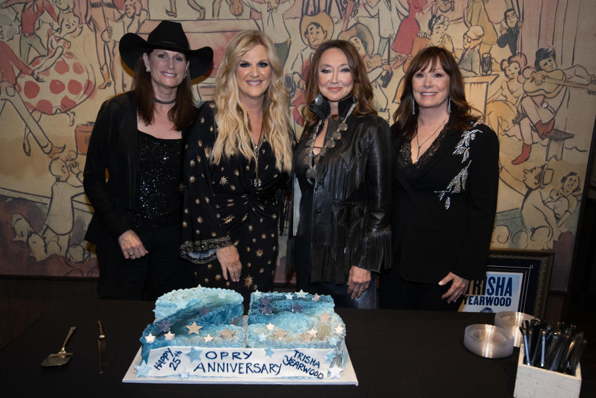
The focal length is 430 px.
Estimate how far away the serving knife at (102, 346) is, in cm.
129.0
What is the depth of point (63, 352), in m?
1.252
